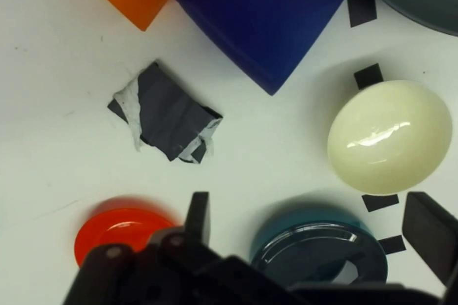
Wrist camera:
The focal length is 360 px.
Question: Any idea how far the cream bowl at [390, 137] is from the lidded teal pan at [322, 255]?
Answer: About 10.5cm.

Question: For this image, determine the depth of the cream bowl.
Answer: About 25.8cm.

Question: The cream bowl — how wide is it in reality?
Answer: About 8.2cm.

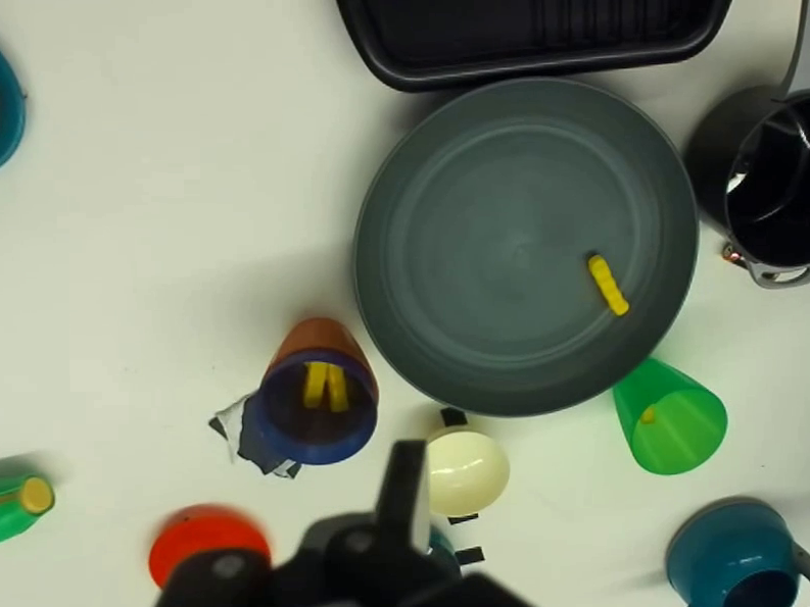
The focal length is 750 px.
Question: Any idea how far the blue cup at [320, 445] is from the white table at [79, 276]?
Answer: About 20.3cm.

Question: For this image, determine the depth of the white table.
Answer: About 50.9cm.

Question: The round dark grey plate — how wide is it in reality?
Answer: About 24.6cm.

